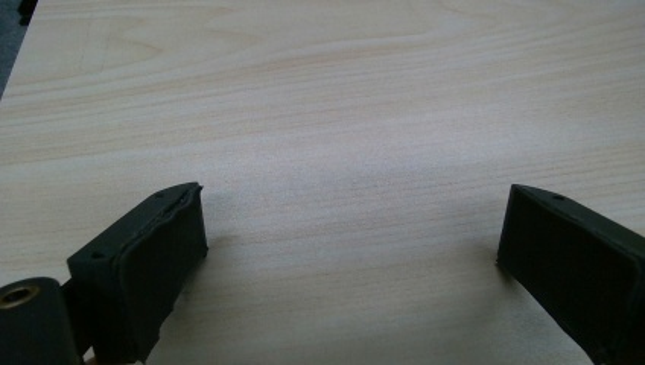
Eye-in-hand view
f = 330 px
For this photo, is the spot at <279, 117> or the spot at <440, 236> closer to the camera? The spot at <440, 236>.
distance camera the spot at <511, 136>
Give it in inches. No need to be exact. 5 inches.
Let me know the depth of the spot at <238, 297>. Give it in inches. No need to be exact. 4 inches.
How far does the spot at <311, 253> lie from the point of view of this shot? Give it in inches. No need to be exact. 4 inches.
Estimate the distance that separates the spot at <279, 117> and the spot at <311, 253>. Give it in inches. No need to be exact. 2 inches.
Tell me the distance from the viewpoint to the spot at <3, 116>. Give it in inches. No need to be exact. 5 inches.
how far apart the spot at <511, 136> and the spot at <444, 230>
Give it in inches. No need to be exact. 2 inches.
